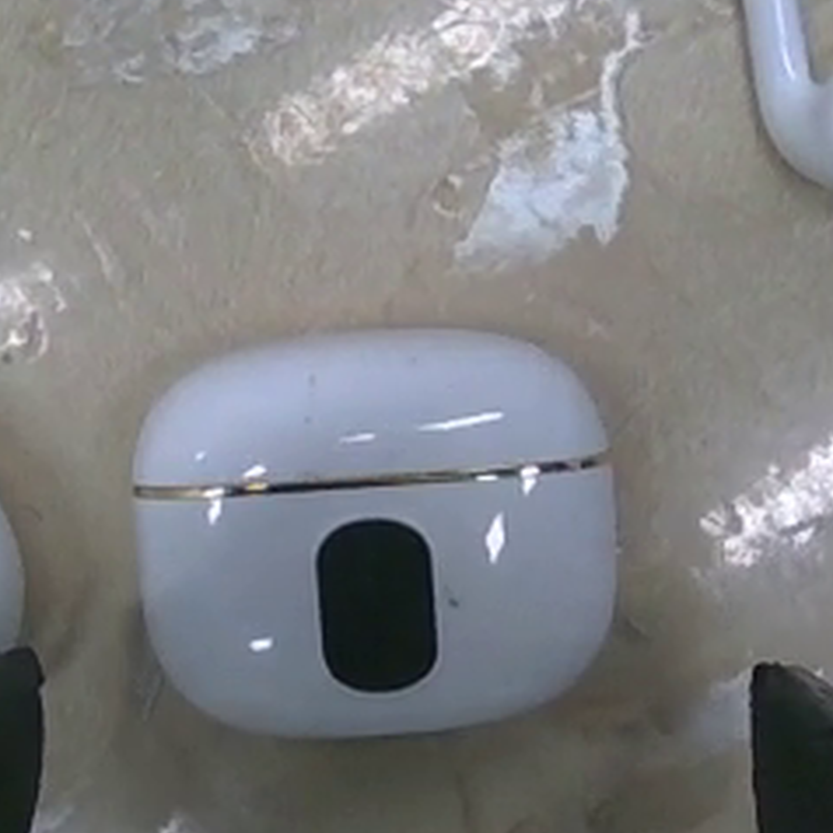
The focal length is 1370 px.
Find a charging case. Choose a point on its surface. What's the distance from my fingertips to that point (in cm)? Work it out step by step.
Where the fingertips would meet: pixel (391, 691), depth ~ 14.8 cm
Charging case: pixel (369, 509), depth ~ 14.4 cm
Forward = object depth - fingertip depth = 14.4 - 14.8 = -0.4 cm
Right of the fingertips ~ -0.2 cm
Down from the fingertips ~ -2.0 cm
Total distance = sqrt(forward**2 + right**2 + down**2) = sqrt((-0.4)**2 + (-0.2)**2 + (-2.0)**2) = 2.0 cm
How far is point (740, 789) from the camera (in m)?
0.17
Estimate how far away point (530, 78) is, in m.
0.16
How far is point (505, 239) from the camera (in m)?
0.17
